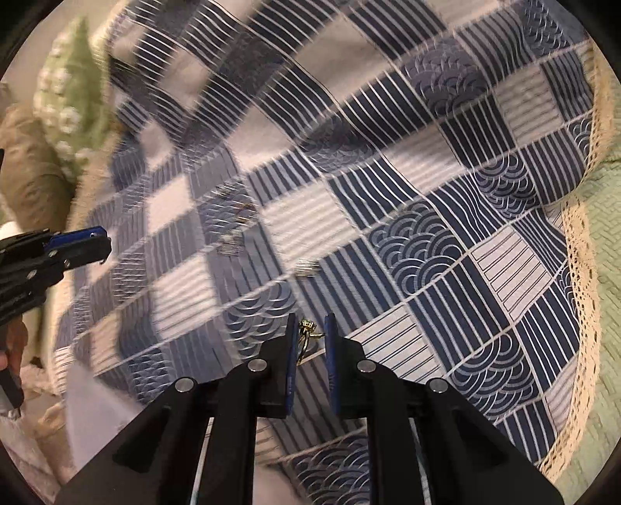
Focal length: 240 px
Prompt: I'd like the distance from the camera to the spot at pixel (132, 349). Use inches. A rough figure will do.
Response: I'd say 8 in.

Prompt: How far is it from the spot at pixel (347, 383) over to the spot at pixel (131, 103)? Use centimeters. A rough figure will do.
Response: Estimated: 47 cm.

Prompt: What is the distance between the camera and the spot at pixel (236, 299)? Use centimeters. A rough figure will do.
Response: I'd estimate 21 cm.

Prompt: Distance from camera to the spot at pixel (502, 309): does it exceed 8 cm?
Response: Yes

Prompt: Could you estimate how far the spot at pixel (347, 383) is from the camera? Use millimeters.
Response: The camera is 74 mm from the spot at pixel (347, 383).

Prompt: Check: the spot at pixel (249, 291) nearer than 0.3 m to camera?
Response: Yes

